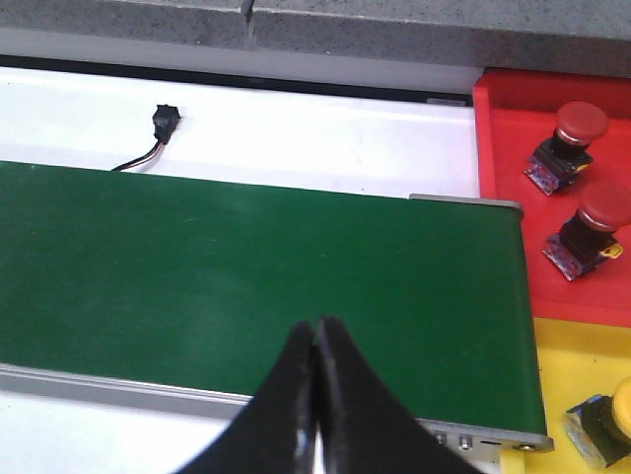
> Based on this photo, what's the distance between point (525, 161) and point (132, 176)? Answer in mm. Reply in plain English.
Around 337 millimeters, point to point.
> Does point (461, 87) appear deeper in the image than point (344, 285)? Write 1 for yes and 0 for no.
1
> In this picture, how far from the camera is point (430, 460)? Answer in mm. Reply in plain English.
Depth: 62 millimeters.
